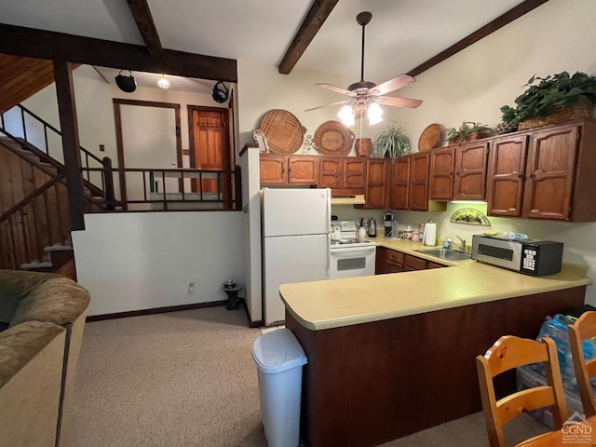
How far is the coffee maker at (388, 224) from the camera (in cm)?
410.9
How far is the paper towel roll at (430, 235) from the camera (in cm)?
333.8
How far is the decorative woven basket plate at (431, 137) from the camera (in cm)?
338.9
